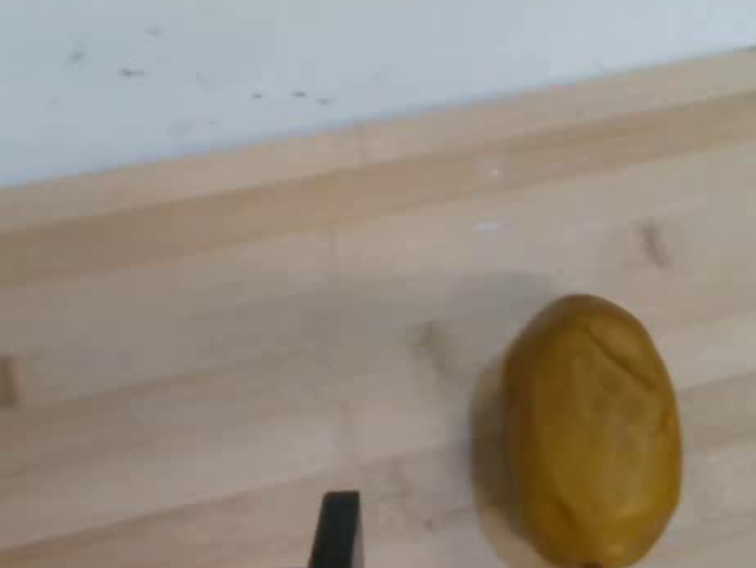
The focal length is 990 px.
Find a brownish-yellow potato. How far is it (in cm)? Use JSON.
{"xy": [591, 413], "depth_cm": 31.0}
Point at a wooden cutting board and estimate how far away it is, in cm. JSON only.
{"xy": [190, 346], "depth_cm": 36.8}
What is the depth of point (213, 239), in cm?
38.7
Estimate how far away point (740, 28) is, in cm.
44.7
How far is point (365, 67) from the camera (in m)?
0.43
